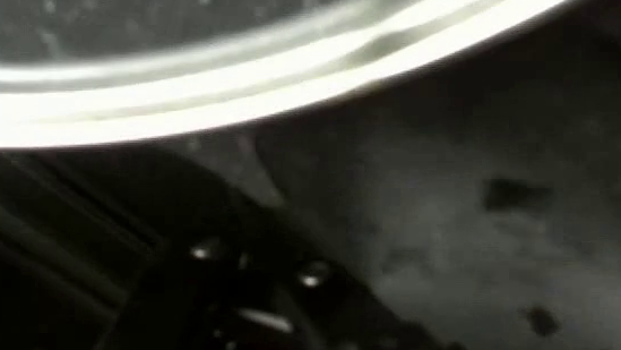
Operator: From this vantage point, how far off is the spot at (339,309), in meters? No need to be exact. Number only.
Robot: 0.11
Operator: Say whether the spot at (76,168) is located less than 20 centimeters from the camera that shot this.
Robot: no
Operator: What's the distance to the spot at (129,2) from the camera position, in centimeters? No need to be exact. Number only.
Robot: 14
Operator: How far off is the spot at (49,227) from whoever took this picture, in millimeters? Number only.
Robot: 266
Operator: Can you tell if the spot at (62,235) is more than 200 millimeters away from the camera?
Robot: yes
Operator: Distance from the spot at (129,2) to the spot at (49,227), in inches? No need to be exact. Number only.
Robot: 6
